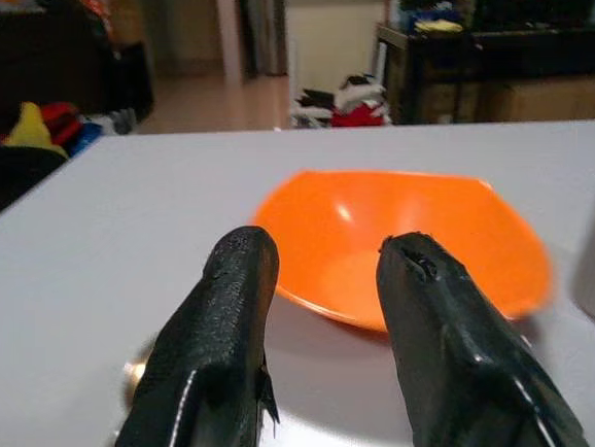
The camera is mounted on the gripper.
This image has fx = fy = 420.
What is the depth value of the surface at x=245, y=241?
Roughly 8.7 centimeters
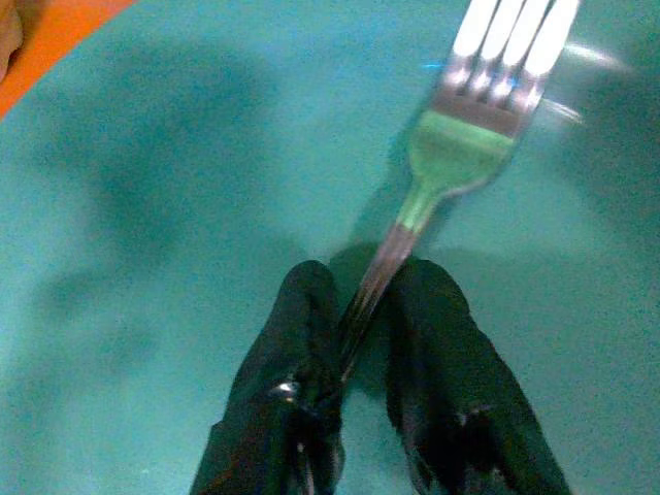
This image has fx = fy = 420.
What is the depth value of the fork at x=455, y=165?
Roughly 9.5 centimeters
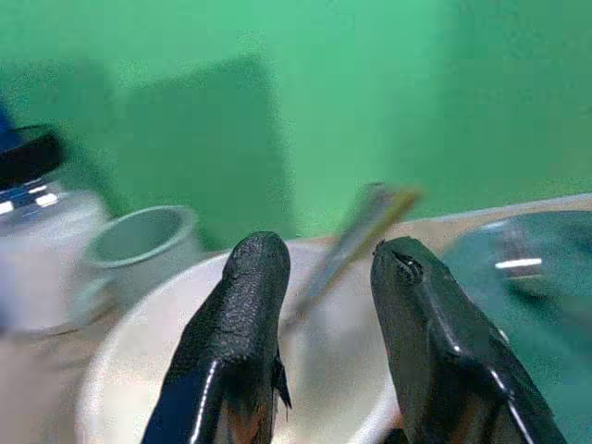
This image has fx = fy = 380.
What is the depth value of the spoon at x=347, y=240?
Roughly 23.3 centimeters
